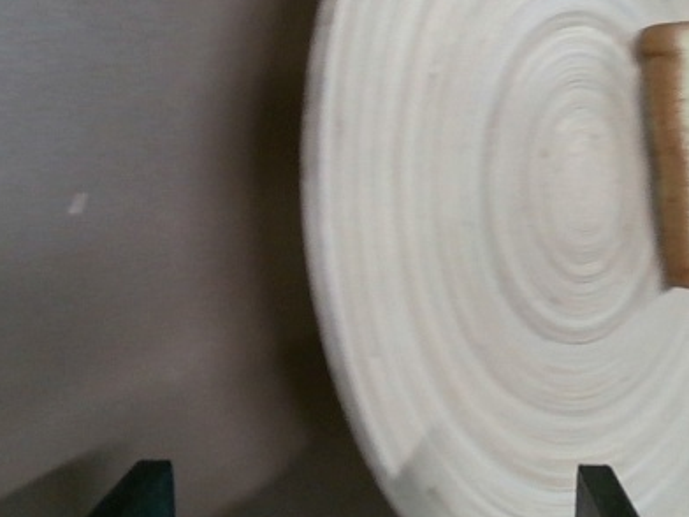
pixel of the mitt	can't see any mitt
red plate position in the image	not in frame
estimated depth of point 2,115	6.0 in
plate in frame	yes
